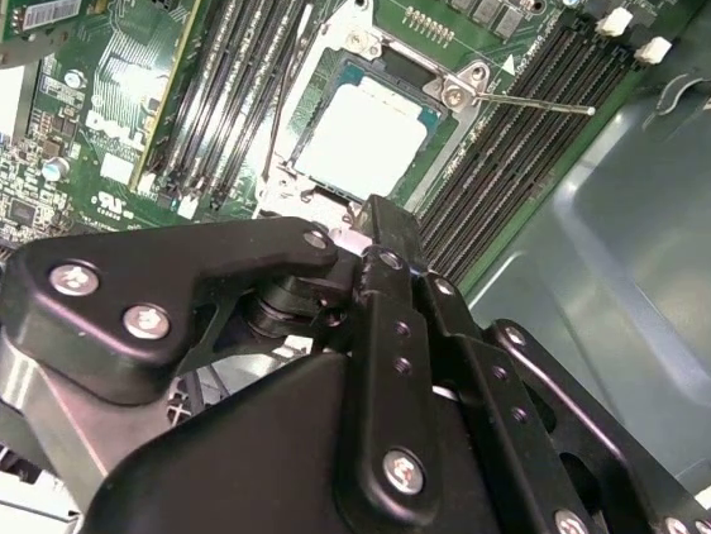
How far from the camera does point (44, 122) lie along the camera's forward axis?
0.220 m

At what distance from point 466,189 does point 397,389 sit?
0.575ft

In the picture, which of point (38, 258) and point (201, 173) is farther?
point (201, 173)

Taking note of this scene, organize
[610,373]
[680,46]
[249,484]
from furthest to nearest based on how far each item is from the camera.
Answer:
[680,46] → [610,373] → [249,484]

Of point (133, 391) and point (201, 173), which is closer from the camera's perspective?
point (133, 391)

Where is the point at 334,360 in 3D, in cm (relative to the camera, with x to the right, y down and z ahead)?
(-0.4, 1.6, 9.0)

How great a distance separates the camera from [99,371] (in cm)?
6.7

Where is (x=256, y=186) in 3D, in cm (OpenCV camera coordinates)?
(-4.7, -3.8, 23.8)

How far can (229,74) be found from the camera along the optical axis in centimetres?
20.8

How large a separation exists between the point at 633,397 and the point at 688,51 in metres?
0.141

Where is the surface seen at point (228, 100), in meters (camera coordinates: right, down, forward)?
(-0.055, -0.072, 0.213)

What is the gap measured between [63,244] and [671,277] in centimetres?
17.8

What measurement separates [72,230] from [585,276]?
0.796 feet

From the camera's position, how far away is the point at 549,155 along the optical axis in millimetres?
227

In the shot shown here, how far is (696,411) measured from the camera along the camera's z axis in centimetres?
14.1

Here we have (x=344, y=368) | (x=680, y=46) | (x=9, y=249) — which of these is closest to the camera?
(x=344, y=368)

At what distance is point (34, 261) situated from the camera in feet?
0.229

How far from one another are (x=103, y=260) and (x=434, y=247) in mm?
196

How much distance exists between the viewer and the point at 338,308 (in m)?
0.117

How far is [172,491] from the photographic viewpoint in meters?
0.056

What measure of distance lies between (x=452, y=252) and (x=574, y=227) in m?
0.060

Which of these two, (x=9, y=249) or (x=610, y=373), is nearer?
(x=610, y=373)

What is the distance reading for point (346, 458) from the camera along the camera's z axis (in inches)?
2.65
